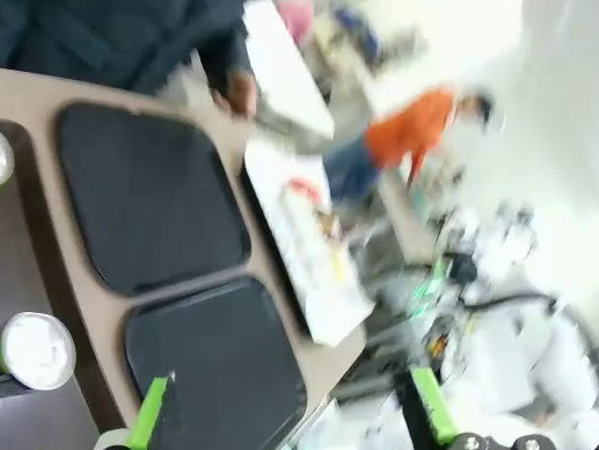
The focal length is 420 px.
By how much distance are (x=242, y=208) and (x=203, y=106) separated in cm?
21.9

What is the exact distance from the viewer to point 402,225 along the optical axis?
8.303 feet

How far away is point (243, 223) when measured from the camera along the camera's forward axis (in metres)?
0.73

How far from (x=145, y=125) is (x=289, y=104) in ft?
3.29

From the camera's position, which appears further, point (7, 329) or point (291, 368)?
point (291, 368)

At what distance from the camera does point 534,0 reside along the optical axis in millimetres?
2913

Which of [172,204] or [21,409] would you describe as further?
[172,204]

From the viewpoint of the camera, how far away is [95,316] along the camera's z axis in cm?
40.2

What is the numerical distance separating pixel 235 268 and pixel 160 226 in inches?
6.36

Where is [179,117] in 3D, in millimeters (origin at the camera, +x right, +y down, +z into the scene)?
(-203, -185, 682)

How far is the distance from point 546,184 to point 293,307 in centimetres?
355.1

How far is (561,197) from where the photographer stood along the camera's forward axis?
339.1cm

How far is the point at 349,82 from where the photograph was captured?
3.49 m

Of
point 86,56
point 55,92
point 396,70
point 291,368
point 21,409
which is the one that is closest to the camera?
point 21,409

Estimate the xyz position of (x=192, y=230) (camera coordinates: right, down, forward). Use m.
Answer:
(-0.156, 0.007, 0.603)

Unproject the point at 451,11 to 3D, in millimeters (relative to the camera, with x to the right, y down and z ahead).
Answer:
(1380, -1927, 3283)

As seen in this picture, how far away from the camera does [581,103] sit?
9.988ft

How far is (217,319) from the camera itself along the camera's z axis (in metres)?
0.57

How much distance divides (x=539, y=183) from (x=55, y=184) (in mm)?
3944

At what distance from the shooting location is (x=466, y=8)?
10.578ft

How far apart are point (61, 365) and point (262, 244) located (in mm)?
549

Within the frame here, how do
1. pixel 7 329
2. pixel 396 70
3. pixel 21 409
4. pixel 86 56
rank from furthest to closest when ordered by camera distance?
pixel 396 70 > pixel 86 56 > pixel 21 409 > pixel 7 329

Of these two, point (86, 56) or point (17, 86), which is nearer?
point (17, 86)
